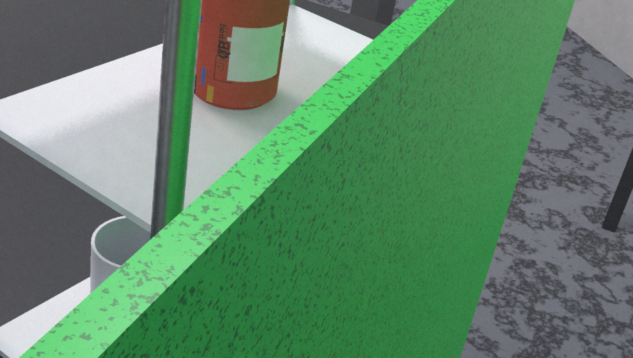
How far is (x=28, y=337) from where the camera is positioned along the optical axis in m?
0.853

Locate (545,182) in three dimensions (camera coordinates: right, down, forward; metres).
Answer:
(0.751, 0.011, 2.997)

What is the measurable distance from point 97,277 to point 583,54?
346.8cm

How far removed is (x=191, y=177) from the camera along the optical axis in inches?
26.99

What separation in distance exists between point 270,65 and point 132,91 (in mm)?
122

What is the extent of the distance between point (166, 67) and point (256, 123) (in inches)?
8.96

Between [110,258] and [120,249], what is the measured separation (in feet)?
0.043

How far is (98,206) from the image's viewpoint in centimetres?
105.1

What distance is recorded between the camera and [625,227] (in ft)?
9.315

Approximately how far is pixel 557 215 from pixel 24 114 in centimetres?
233.3

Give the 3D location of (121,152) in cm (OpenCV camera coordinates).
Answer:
(-15.0, -2.0, 69.9)

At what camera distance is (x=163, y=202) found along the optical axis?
1.952 ft

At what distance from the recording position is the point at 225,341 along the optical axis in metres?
0.405

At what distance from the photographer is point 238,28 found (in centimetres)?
73.5

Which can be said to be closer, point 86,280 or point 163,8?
point 86,280

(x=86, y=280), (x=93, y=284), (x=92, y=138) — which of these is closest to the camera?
(x=92, y=138)

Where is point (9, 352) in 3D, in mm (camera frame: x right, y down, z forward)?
(-280, 158, 834)

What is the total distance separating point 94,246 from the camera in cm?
85.5

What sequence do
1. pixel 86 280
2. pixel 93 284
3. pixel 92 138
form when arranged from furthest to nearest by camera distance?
pixel 86 280, pixel 93 284, pixel 92 138

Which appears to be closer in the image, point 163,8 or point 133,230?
point 133,230

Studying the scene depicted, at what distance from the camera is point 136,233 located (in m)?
0.914

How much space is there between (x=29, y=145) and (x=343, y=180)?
29.9cm
